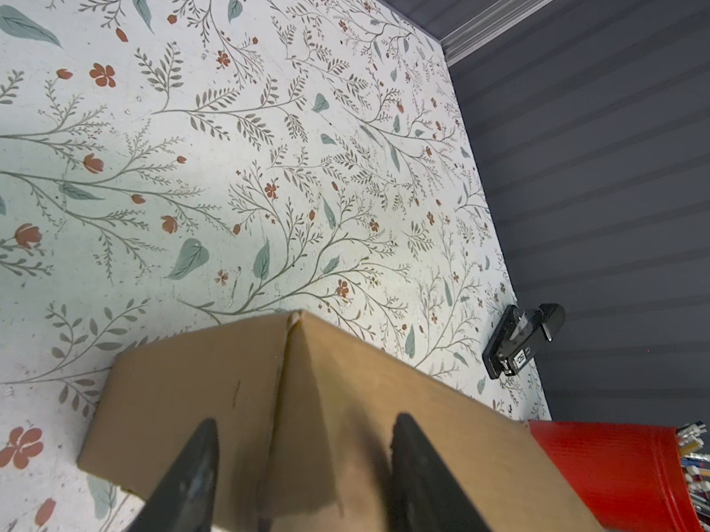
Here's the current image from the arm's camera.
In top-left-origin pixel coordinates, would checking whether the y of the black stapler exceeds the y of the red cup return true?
no
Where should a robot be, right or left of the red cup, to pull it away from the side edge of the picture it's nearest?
left
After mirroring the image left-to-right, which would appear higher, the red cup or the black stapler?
the black stapler
